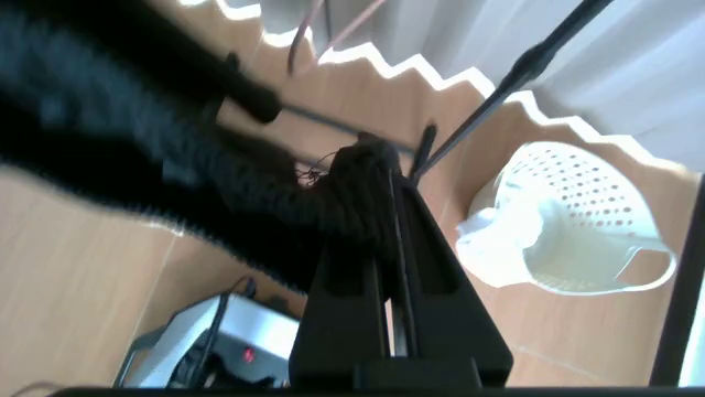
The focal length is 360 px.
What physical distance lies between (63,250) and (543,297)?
5.383ft

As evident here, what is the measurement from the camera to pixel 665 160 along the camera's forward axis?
1.264 meters

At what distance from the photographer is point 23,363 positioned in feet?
3.885

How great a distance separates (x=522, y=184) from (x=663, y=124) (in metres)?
0.428

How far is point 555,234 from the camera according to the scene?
1180 millimetres

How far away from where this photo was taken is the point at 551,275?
1.066 meters

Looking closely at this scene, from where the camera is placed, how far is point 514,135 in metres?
1.287

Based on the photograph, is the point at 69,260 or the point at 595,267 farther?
the point at 69,260

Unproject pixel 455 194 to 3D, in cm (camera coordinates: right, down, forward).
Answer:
(37.2, -2.2, 126.6)

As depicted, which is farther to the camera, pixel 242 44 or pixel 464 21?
pixel 242 44

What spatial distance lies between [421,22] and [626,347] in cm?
125.1

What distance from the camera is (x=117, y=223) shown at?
4.014ft

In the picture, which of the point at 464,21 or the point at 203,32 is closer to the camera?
the point at 464,21

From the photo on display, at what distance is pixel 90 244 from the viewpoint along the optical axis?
1.223 m

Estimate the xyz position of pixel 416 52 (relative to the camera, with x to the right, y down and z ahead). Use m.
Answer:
(0.233, -0.515, 1.244)

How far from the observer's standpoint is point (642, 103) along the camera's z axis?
1.016m

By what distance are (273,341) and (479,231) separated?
60.7cm

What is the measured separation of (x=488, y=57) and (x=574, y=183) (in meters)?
0.475

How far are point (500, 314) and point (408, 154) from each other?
626 millimetres

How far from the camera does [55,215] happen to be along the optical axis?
123.4cm

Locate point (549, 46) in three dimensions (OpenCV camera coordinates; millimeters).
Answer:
(217, -168, 389)
